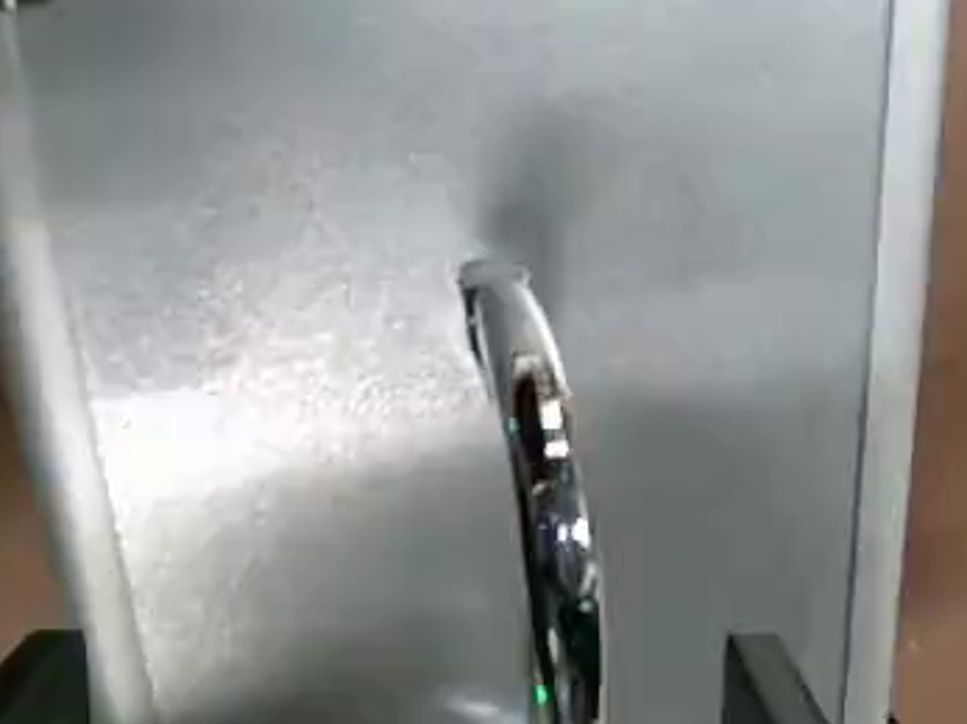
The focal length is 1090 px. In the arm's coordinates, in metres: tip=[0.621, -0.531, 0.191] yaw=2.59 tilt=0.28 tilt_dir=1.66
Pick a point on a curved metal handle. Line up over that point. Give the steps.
Curved metal handle: at (536, 536)
Going straight down, the gripper lands at: (395, 545)
Gap right in the picture ≈ 0.016 m
Gap up in the picture ≈ 0.023 m
Picture right, in the arm's axes = (cos(yaw), sin(yaw)) = (cos(2.59), sin(2.59)) = (-0.852, 0.524)
Picture up, in the arm's axes = (-sin(yaw), cos(yaw)) = (-0.524, -0.852)
Move = gap right × picture right + gap up × picture up = 0.016 × (-0.852, 0.524) + 0.023 × (-0.524, -0.852) = (-0.026, -0.011) m
Target = tip + move = (0.621, -0.531) + (-0.026, -0.011) = (0.595, -0.542) m
Length of the move = √((-0.026)² + (-0.011)²) = 0.028 m
Lined up to begin with (within 0.02 m)? 0.028 ≥ 0.02, so no
